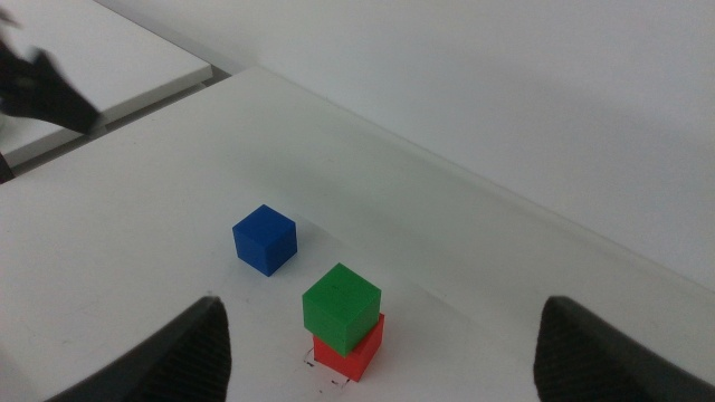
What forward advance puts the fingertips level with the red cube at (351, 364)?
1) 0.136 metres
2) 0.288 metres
2) 0.288 metres
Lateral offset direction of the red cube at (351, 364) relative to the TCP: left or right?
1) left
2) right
1) left
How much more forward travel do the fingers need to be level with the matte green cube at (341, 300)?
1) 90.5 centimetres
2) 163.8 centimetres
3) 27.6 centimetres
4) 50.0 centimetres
3) 27.6 centimetres
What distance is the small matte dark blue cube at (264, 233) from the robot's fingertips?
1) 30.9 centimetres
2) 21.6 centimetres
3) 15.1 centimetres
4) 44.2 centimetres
4) 44.2 centimetres
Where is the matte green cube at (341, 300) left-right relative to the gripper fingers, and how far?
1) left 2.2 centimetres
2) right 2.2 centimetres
1) left 2.2 centimetres
